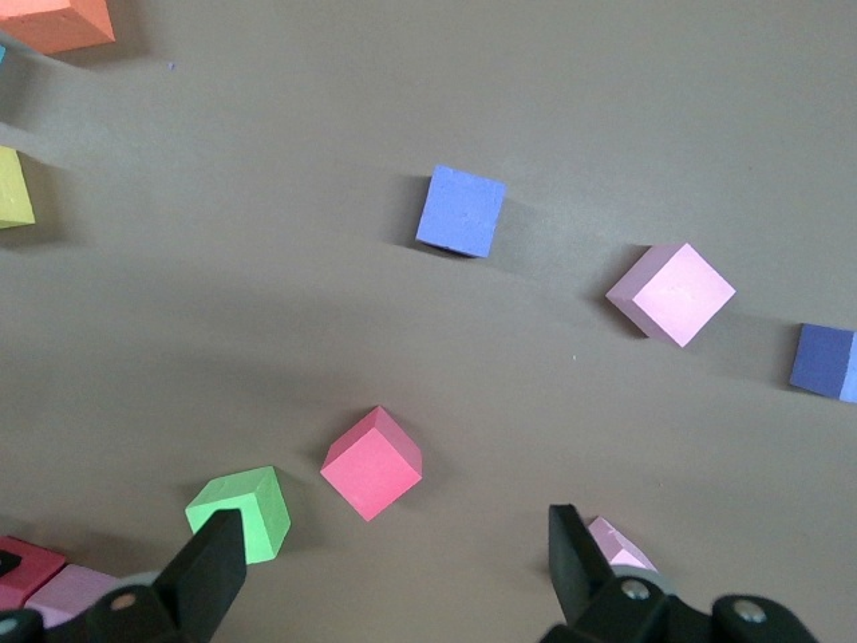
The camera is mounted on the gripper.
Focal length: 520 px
### A curtain drawn across the picture starting from the right side would cover which first, the pink cube at (620, 552) or the green block at (251, 492)?
[A] the pink cube
[B] the green block
A

### Suppose a robot labels objects in order along a horizontal pass, and the pink cube at (620, 552) gets an earlier label than the green block at (251, 492). Did it start at the left or right?
[A] left
[B] right
B

